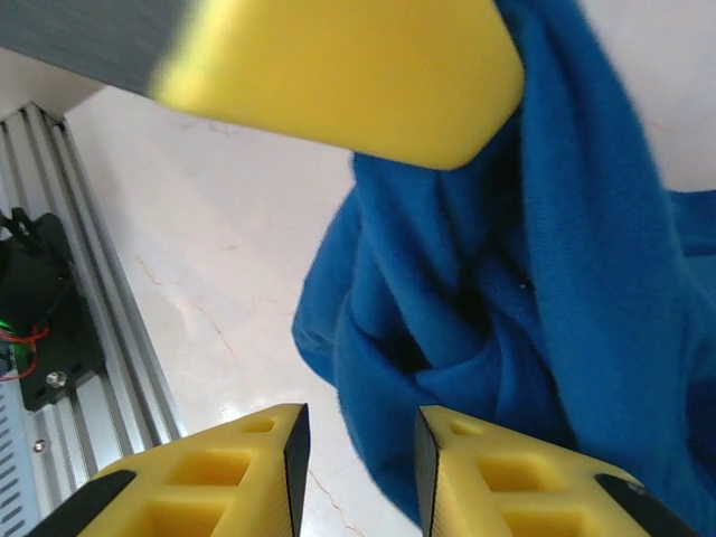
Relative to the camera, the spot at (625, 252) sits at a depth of 6 cm.
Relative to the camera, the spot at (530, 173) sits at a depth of 6 cm.
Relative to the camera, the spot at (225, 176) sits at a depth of 42 cm.
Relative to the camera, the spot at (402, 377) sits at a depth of 10 cm.
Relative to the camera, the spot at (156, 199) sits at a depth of 43 cm.
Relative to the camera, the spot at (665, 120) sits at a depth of 33 cm.
